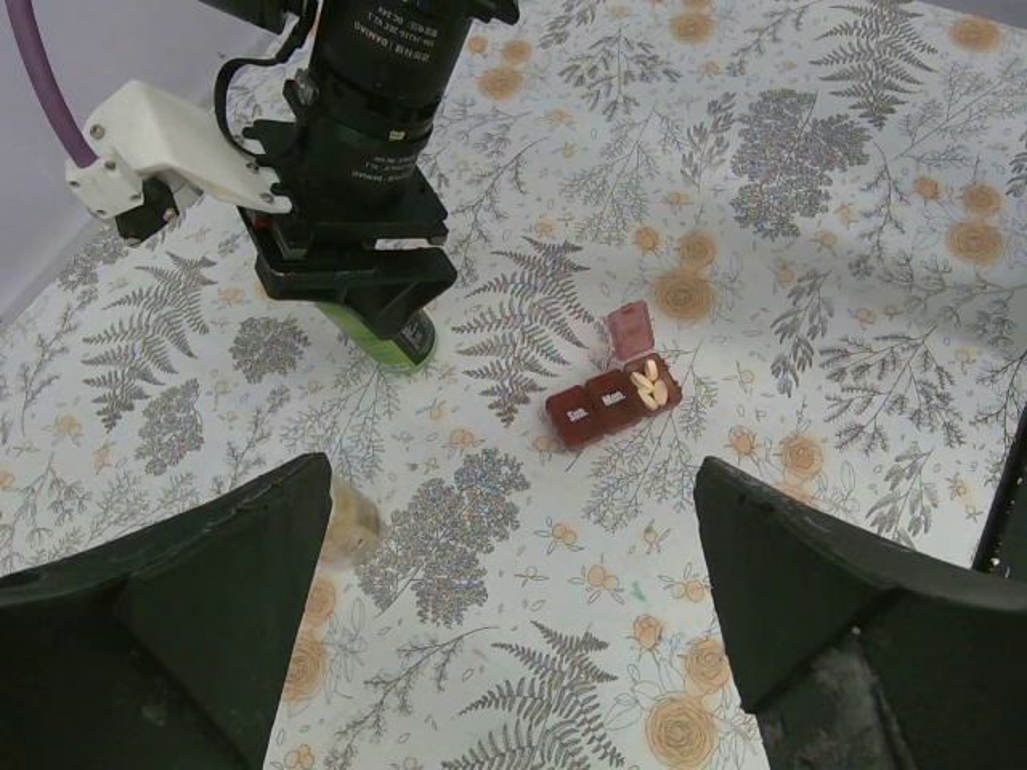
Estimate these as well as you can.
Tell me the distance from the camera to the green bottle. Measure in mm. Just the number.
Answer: 426
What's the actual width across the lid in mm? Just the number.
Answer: 28
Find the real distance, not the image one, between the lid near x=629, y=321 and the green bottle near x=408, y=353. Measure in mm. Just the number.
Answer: 150
